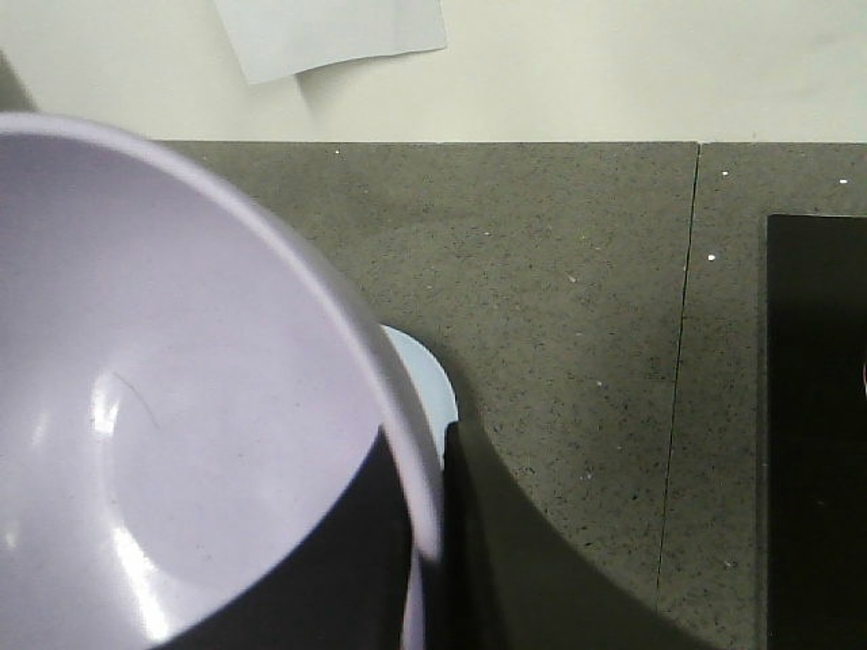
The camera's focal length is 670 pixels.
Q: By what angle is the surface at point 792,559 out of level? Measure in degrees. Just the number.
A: 1
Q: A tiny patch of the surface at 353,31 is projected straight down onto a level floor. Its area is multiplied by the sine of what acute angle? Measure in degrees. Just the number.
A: 3
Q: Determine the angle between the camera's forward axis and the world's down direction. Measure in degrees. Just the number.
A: 41
